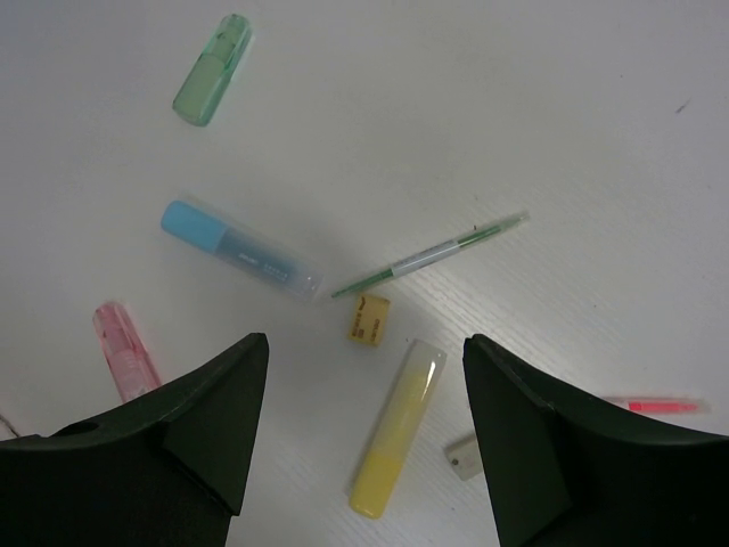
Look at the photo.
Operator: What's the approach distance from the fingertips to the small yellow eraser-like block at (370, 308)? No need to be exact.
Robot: 10 centimetres or so.
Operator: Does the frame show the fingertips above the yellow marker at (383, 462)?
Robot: Yes.
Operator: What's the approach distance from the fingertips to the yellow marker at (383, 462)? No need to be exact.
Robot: 2 centimetres or so.
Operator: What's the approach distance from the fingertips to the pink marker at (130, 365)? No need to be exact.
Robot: 8 centimetres or so.
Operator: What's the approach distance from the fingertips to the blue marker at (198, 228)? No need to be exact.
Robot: 15 centimetres or so.
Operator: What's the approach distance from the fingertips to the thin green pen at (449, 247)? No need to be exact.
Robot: 14 centimetres or so.
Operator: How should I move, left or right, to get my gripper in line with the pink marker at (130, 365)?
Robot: Easy: left.
